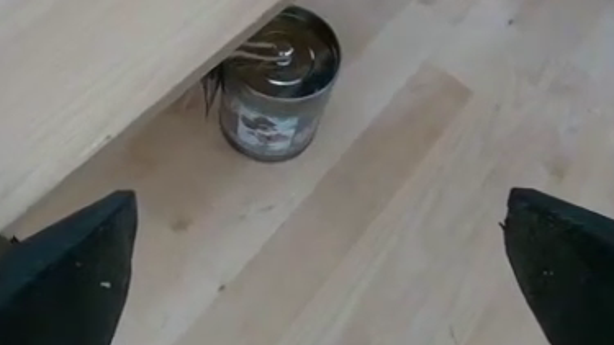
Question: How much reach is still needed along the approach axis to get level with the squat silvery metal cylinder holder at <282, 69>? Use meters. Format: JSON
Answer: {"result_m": 0.224}

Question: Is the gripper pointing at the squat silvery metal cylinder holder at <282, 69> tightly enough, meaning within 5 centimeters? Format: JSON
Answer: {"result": true}

